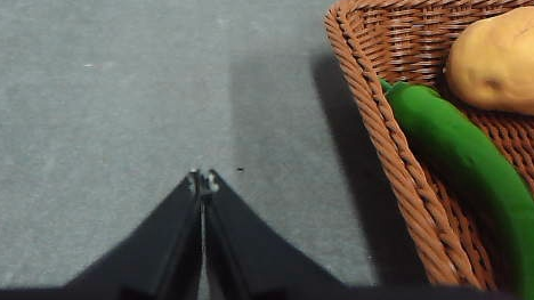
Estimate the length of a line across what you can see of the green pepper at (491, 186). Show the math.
Physical span ~ 3.0 cm
Edges: (463, 204), (516, 171)
Span in pixels = sqrt((516 - 463)**2 + (204 - 171)**2) = 62 px
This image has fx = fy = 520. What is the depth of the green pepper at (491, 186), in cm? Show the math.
Depth = focal length * physical span / span in pixels = 520 * 3.0 / 62 = 25.2 cm
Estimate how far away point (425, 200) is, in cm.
20.1
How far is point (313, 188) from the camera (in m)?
0.29
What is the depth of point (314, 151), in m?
0.32
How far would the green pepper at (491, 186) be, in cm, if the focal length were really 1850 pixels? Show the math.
Depth = focal length * physical span / span in pixels = 1850 * 3.0 / 62 = 89.5 cm
